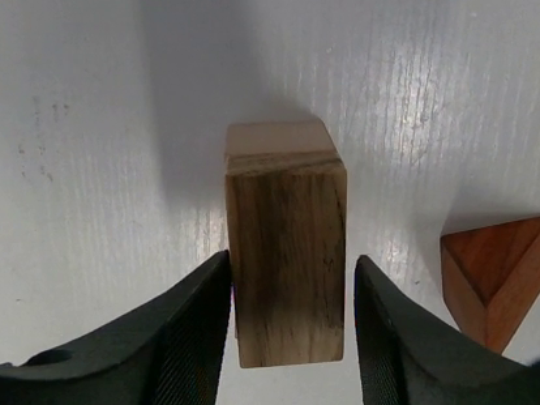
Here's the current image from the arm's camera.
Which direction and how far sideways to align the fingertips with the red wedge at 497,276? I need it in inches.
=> 2.5 in to the right
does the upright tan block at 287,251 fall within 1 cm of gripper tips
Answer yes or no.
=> No
